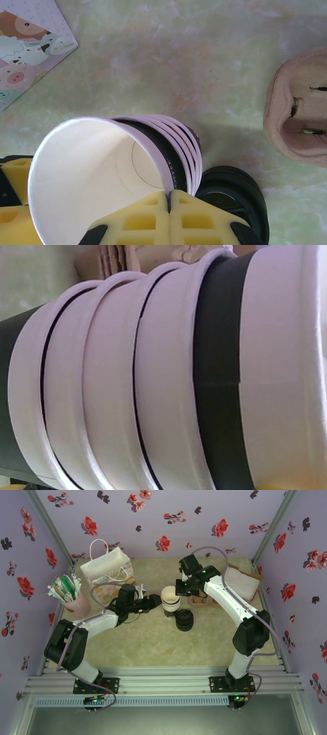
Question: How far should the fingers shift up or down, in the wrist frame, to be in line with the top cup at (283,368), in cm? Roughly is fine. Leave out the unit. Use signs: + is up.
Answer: 3

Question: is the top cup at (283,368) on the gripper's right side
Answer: Yes

